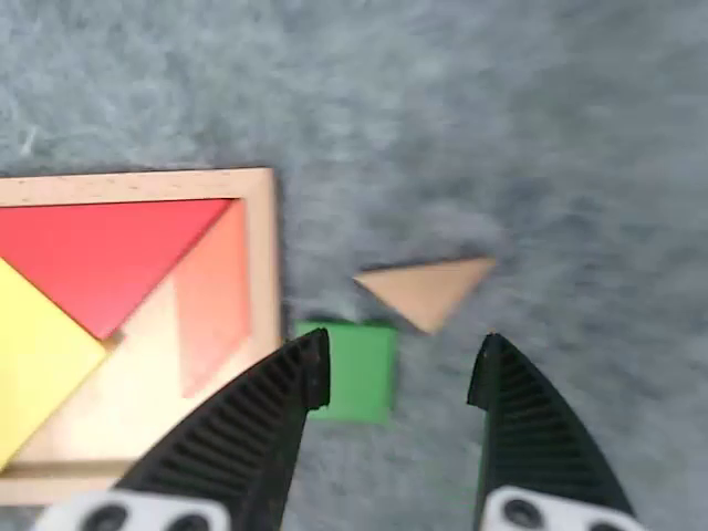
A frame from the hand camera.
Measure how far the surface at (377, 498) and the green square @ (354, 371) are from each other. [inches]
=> 2.2 in
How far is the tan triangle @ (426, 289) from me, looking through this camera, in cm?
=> 17.5 cm
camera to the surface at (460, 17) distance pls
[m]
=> 0.167 m
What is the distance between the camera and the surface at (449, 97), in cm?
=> 17.1 cm
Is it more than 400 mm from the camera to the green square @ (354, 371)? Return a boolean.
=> false
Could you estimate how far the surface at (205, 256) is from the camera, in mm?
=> 173 mm
